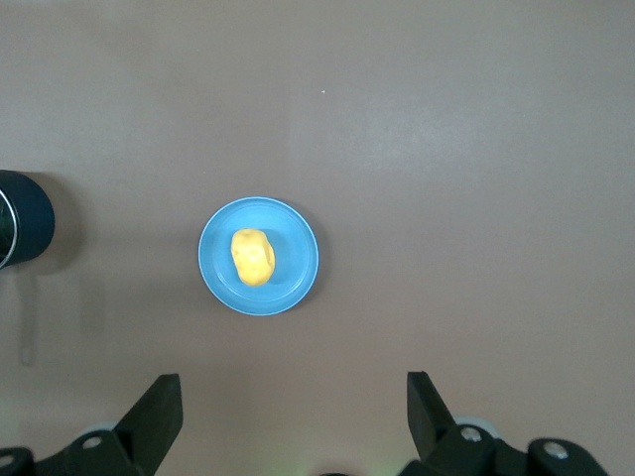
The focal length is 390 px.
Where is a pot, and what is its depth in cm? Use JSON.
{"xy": [22, 230], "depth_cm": 57.9}
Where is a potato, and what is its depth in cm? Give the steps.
Position in the image: (251, 258)
Opposite edges: (244, 228), (262, 283)
Size in the image = √((262 - 244)² + (283 - 228)²) = 58 px
Real size ≈ 9.3 cm
Distance from the camera = focal length × real size / size in the image = 390 × 9.3 / 58 = 62.5 cm
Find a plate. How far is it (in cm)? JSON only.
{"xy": [294, 277], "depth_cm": 64.3}
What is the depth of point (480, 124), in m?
0.60
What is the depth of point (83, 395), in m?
0.71
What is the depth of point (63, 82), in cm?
62.4
